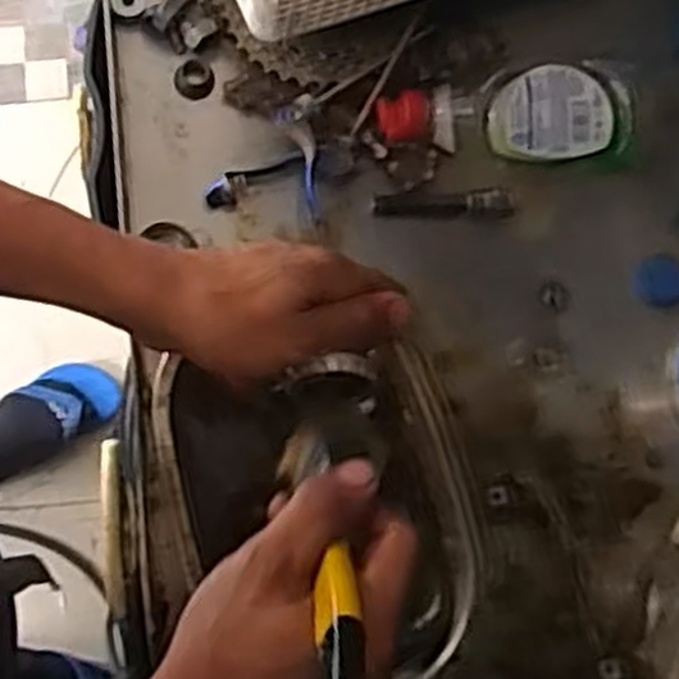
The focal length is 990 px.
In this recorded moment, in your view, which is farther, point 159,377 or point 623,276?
point 623,276

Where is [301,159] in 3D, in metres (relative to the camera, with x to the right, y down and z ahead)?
(-0.023, -0.111, 0.610)

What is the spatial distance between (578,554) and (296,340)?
0.788ft

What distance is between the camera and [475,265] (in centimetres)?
63.4

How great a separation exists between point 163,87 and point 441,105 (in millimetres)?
174

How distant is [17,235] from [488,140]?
0.318 m

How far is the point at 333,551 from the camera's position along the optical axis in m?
0.436

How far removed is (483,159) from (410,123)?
0.051 meters

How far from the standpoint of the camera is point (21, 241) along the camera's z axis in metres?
0.421

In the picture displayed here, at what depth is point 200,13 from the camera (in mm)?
606

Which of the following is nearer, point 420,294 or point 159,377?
point 159,377

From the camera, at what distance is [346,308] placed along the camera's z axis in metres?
0.474

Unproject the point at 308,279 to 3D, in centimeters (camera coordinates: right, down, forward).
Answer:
(-1.5, -2.8, 46.1)

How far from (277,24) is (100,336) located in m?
0.892

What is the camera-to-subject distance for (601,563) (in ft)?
2.006

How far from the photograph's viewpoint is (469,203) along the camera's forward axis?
0.626 m

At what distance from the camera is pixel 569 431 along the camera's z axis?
2.038ft

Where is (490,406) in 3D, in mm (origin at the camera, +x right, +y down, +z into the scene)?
(83, 35, 617)

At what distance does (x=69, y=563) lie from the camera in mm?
1342

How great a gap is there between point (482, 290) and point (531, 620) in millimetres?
182
